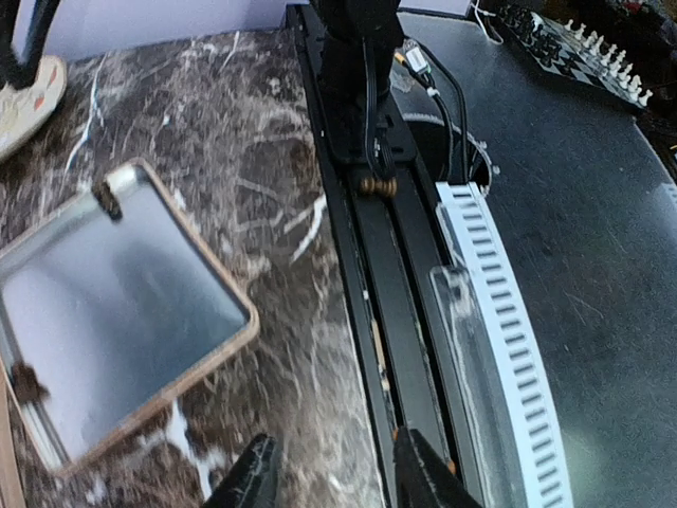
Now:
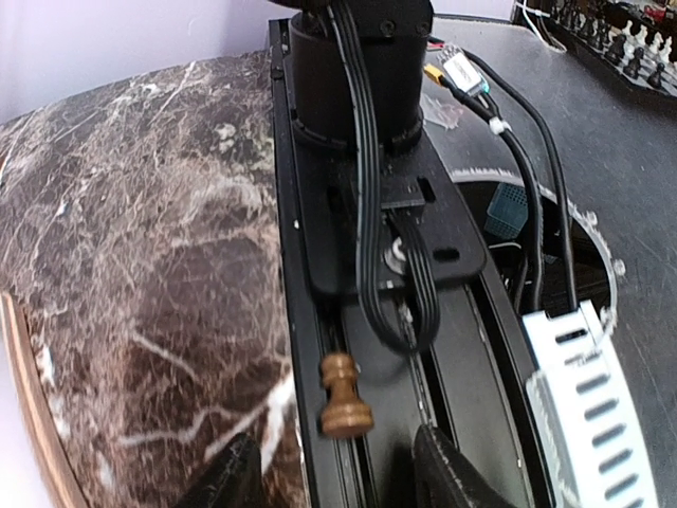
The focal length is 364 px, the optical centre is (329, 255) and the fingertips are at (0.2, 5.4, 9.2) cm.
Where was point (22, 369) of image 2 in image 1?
[169, 201]
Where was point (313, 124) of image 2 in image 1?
[332, 84]
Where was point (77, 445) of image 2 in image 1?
[206, 236]
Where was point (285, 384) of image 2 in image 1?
[321, 199]
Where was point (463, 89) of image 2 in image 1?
[415, 70]
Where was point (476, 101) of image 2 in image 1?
[422, 77]
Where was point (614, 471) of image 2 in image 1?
[485, 258]
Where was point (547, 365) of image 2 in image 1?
[446, 203]
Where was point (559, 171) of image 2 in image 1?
[464, 118]
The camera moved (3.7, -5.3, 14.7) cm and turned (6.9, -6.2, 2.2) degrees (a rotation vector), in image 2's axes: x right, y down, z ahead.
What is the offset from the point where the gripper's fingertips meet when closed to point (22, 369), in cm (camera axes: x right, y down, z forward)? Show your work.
Match in image 1: (169, 201)
Lens distortion: too large to triangulate
Depth ≈ 10.5 cm
Right of the camera ≈ -12.4 cm
Down from the camera ≈ 4.6 cm
Offset = (right, down, depth) − fingertips = (-12.4, 4.6, 10.5) − (0.2, 5.4, 9.2) = (-12.6, -0.8, 1.3) cm
Between the fingers? no
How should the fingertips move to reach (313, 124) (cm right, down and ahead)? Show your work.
Match in image 1: (332, 84)
Lens distortion: large, but it has little effect on this depth
Without the rotation = (332, 84) rotated by (-6.9, 6.2, -2.2) degrees = (365, 133)
Disparity in x = 365 − 313 = 52 px
Pixels from centre = 365 − 329 = 36 px
Depth = (focal length × move right − pixels from centre × move ahead) ÷ disparity = (364 × 3.7 − 36 × 14.7) ÷ 52 = (1346.8 − 529.2) ÷ 52 = 817.6 ÷ 52 = 15.7 cm
Right of the camera ≈ -0.7 cm
Down from the camera ≈ -5.9 cm
Offset = (right, down, depth) − fingertips = (-0.7, -5.9, 15.7) − (0.2, 5.4, 9.2) = (-0.9, -11.3, 6.5) cm
Between the fingers? no
